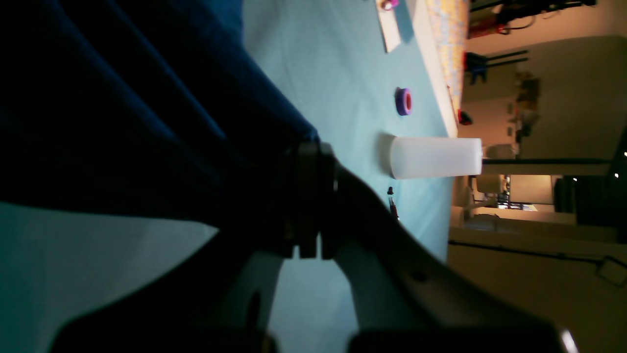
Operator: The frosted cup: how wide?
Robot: 0.065 m
